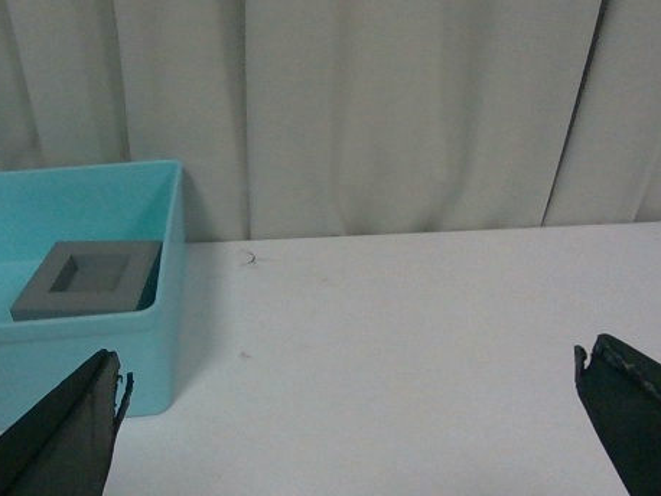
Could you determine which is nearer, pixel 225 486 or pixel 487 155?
pixel 225 486

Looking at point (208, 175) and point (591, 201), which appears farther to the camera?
point (591, 201)

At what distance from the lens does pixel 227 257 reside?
588mm

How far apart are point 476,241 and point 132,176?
1.185ft

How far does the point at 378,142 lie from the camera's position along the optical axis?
56.9 cm

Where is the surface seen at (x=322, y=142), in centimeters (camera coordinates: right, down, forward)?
(-0.8, -10.1, 54.6)

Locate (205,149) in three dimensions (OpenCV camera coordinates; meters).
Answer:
(-0.122, -0.096, 0.549)

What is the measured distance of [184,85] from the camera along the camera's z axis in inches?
19.95

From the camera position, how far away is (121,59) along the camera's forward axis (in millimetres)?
481

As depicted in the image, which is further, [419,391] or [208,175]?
[208,175]

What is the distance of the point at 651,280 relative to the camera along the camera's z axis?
1.881 ft

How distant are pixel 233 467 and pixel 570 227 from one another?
0.457 metres

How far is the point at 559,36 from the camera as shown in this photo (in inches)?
19.94

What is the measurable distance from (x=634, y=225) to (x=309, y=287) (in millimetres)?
375

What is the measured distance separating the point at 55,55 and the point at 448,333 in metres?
0.416

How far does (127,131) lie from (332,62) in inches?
8.15

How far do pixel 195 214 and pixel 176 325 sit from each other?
0.160 metres

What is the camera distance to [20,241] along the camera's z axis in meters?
0.557

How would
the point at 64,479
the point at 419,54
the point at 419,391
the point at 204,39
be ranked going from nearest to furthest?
1. the point at 64,479
2. the point at 419,391
3. the point at 204,39
4. the point at 419,54

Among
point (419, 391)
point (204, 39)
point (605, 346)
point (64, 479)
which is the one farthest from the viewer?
point (204, 39)

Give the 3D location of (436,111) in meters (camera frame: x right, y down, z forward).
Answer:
(0.101, -0.131, 0.556)

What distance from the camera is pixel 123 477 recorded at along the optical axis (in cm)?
37.2

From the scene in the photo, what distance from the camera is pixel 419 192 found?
0.612m
